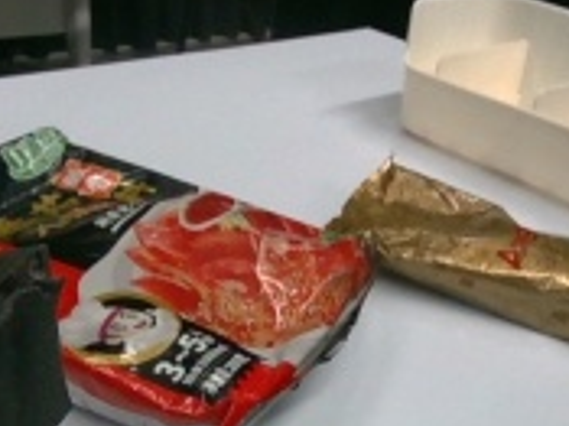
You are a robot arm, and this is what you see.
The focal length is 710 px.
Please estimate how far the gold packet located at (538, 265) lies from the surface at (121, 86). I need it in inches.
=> 13.4
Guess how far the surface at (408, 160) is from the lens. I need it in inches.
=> 18.7
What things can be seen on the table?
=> Red and white packet, dark packets, gold packet, white divided container
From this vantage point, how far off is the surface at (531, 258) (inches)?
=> 12.7
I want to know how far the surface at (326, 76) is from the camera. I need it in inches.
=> 24.2
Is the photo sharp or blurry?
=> Somewhat blurry and low-resolution
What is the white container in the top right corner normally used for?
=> Holding or sorting small items
